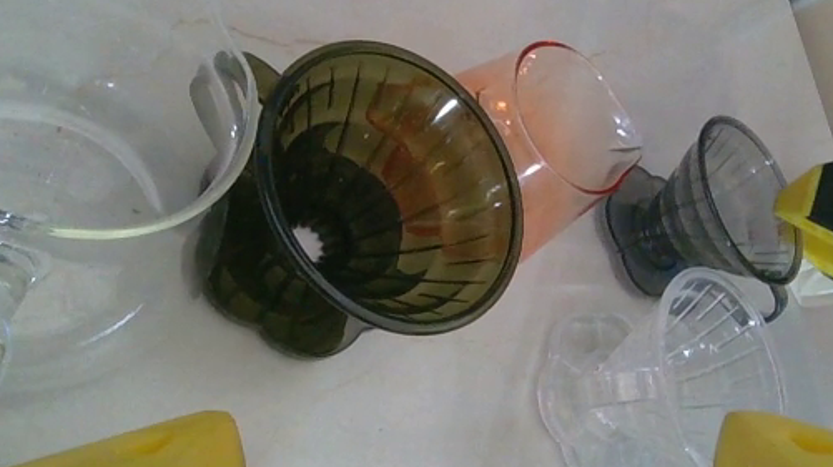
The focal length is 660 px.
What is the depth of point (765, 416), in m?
0.087
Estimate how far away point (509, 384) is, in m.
0.328
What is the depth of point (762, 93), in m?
0.654
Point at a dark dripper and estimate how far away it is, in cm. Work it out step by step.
Pixel: (388, 195)
Edges: (207, 218), (515, 171)
Apparent size = sqrt((515 - 207)^2 + (218 - 171)^2) = 312 px
Real size: about 12.0 cm
Distance from the camera = focal length * real size / apparent size = 660 * 12.0 / 312 = 25.4 cm
